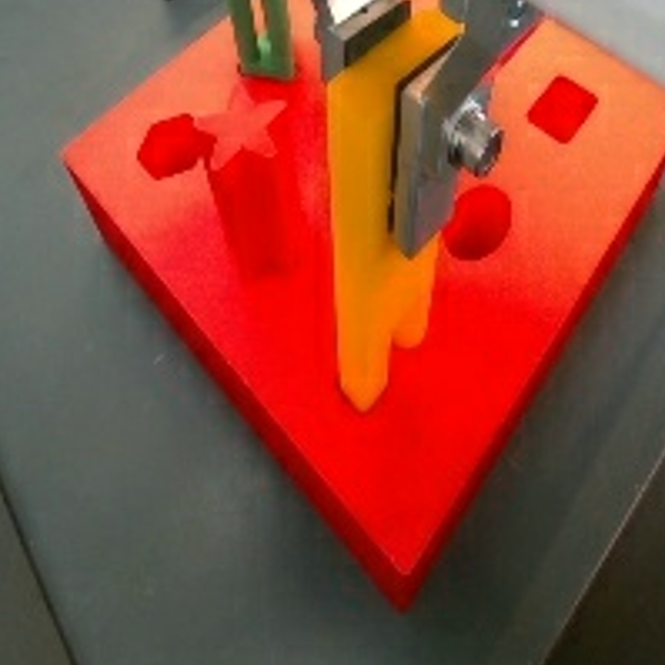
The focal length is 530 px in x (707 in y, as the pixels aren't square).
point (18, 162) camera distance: 34 cm
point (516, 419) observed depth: 22 cm
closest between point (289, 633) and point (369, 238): point (369, 238)
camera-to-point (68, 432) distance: 26 cm
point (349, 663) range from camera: 21 cm
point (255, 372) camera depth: 21 cm
